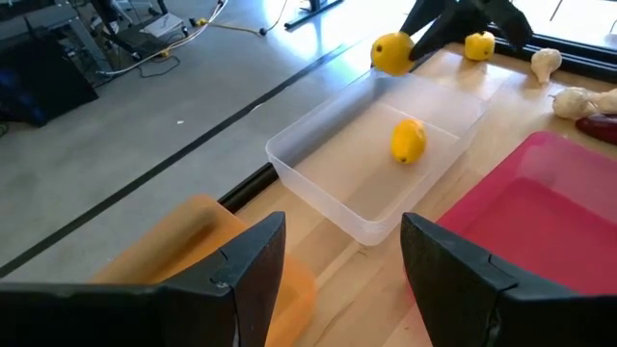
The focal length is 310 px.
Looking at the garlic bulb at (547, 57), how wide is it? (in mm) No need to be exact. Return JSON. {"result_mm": 43}
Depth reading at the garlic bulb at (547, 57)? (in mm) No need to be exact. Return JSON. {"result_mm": 521}
